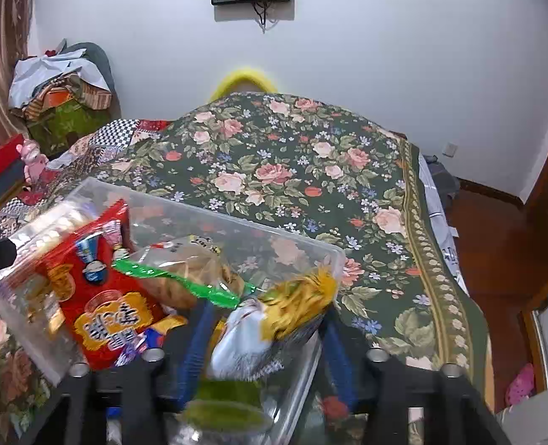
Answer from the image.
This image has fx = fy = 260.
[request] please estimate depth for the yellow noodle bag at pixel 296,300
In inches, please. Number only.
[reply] 3.6
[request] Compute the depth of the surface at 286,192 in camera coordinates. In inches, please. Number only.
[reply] 16.2
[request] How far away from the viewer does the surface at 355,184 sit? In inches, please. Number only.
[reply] 17.0
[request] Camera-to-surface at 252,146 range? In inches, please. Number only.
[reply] 19.4
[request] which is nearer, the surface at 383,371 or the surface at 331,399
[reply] surface at 383,371
